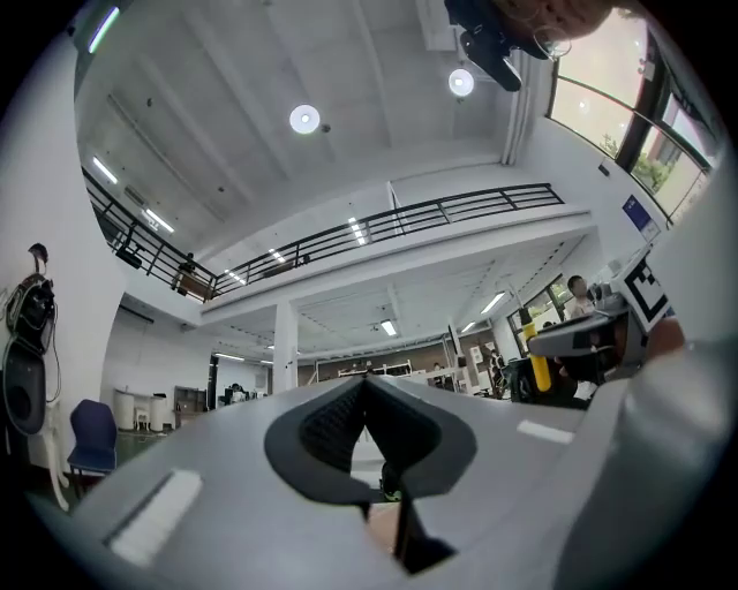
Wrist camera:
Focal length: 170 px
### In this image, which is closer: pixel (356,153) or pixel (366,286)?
pixel (366,286)

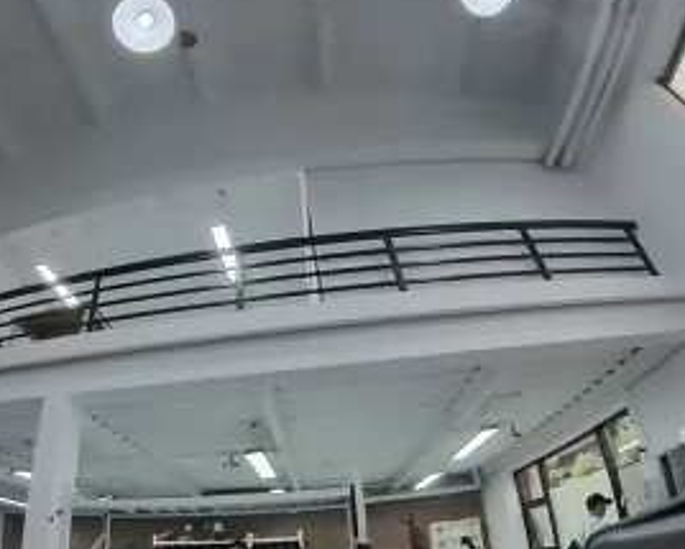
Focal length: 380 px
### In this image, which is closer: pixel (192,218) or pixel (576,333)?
pixel (576,333)

